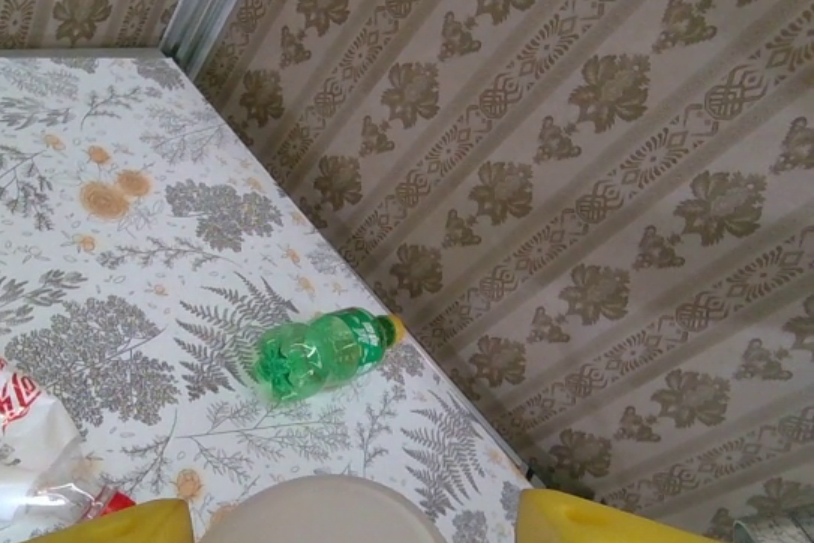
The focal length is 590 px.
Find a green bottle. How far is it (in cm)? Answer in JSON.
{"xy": [306, 359], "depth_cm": 45.3}
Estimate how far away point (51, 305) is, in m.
0.407
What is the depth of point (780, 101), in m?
0.464
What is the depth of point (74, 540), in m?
0.076
